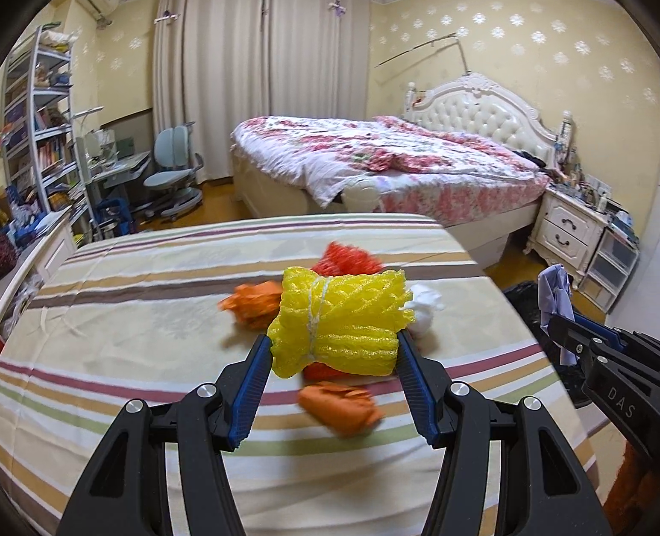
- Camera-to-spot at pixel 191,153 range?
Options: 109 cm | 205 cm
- 205 cm
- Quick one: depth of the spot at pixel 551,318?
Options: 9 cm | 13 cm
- 13 cm
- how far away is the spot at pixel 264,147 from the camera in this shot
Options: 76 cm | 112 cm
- 112 cm
